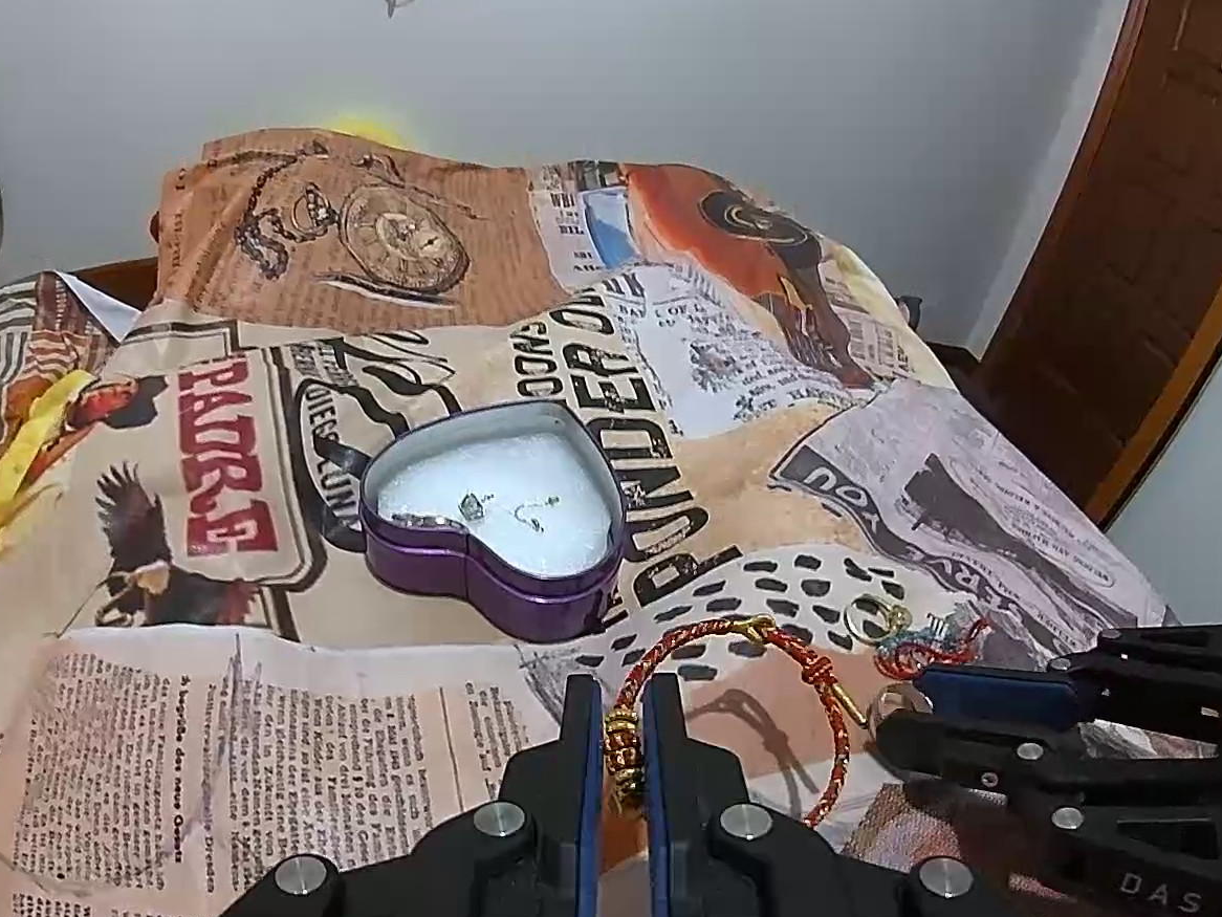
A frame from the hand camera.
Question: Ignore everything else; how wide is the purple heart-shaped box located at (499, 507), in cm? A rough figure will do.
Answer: roughly 10 centimeters

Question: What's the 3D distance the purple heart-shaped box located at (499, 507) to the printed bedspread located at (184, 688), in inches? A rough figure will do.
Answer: Best guess: 5 inches.

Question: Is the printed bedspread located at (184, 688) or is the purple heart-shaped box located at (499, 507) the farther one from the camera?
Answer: It would be the purple heart-shaped box.

